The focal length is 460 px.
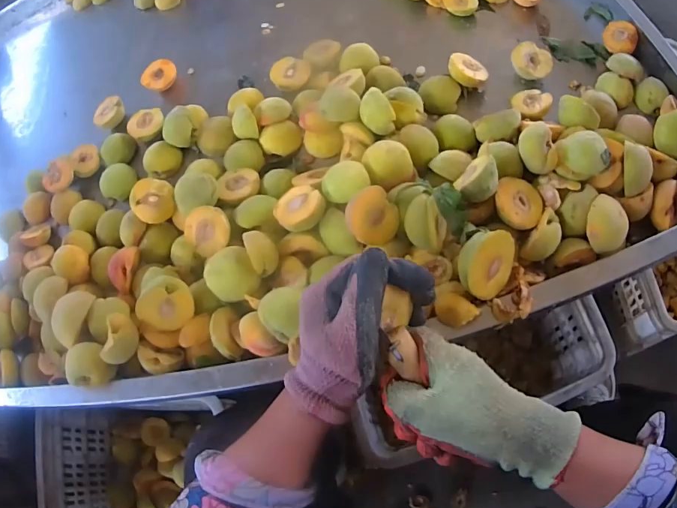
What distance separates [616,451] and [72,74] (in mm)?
1008

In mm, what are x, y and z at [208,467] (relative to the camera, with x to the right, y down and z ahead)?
(-99, 173, 327)

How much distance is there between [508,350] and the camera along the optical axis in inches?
30.25

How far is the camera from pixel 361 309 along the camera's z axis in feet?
0.999

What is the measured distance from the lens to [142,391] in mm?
438

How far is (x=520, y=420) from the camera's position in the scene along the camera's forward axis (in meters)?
0.277

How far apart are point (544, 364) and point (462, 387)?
0.564 meters

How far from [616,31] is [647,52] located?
0.056 meters

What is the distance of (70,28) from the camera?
32.52 inches

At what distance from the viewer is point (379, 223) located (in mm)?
446

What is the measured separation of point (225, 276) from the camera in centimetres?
46.0

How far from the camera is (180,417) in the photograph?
29.87 inches

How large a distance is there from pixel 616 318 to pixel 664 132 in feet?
1.206

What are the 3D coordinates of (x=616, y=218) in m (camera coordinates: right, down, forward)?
(0.283, -0.025, 0.405)

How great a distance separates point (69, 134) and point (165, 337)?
44.0 centimetres

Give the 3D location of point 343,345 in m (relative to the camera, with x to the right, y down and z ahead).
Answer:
(0.004, 0.061, 0.302)

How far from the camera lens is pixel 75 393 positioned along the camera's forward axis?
17.54 inches
